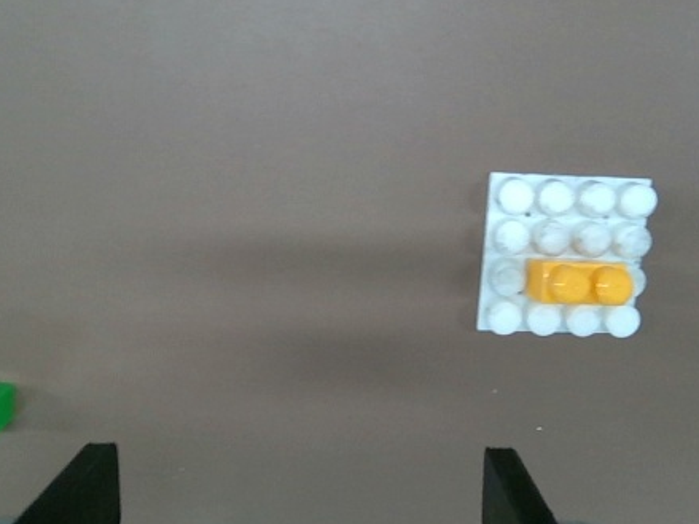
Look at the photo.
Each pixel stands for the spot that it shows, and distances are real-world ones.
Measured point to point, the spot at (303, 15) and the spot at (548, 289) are 27 cm apart.
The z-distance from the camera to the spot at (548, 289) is 45 cm.
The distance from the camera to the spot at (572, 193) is 46 cm.
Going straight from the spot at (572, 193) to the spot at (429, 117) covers 12 cm.
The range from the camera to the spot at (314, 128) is 46 cm.
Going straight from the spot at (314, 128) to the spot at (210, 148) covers 8 cm.
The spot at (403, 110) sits 46 cm from the camera.
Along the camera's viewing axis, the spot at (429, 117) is 46 cm out.
